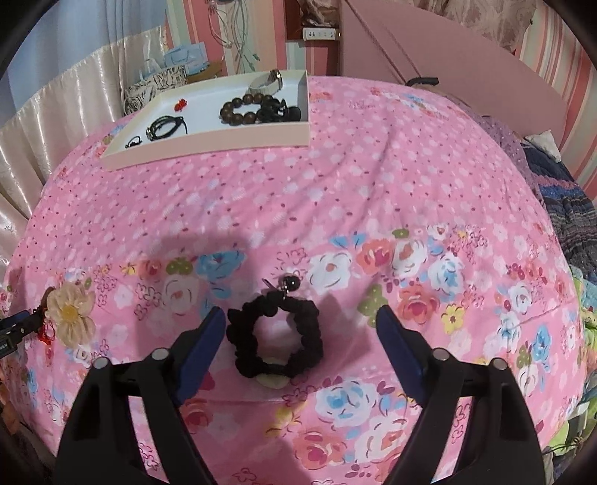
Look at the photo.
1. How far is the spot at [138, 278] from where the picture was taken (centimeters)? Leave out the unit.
17.4
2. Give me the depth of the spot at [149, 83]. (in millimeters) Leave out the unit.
505
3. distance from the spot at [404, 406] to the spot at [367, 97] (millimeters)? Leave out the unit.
432
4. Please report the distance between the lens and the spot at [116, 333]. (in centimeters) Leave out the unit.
14.5
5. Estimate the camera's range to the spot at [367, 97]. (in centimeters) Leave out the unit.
33.2
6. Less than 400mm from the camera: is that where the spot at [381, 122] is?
Yes.
